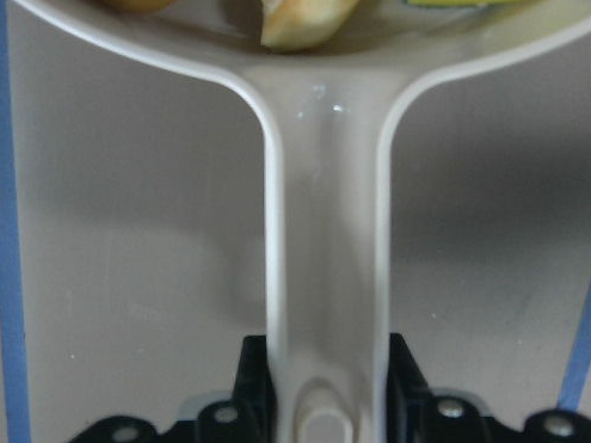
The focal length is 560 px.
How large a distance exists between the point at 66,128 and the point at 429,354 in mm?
170

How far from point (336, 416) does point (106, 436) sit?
69mm

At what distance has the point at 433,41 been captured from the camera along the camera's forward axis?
185 millimetres

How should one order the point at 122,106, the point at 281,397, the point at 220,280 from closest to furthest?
1. the point at 281,397
2. the point at 122,106
3. the point at 220,280

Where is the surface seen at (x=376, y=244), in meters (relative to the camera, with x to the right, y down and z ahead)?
(0.021, 0.006, 0.148)

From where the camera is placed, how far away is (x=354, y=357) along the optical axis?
0.15 meters

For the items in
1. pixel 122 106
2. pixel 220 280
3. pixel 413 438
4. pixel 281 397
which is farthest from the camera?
pixel 220 280

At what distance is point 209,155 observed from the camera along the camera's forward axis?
207mm

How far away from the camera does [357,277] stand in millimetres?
151

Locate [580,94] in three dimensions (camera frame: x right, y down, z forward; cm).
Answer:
(10.5, -4.7, 20.8)

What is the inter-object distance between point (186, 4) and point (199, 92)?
0.03 metres

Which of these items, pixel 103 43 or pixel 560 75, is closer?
pixel 103 43

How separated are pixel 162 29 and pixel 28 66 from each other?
0.05 m

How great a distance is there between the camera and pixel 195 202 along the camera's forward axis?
0.21m

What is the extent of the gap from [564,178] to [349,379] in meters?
0.12

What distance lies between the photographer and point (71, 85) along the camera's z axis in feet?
0.65

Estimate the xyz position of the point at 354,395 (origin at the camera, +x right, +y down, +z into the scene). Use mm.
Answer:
(16, 47, 150)

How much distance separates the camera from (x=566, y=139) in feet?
0.70

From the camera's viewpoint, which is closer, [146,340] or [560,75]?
[560,75]

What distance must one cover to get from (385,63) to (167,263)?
0.372 ft

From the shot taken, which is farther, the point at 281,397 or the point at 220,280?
the point at 220,280

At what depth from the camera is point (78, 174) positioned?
0.21 meters

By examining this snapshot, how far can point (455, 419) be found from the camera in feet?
0.35
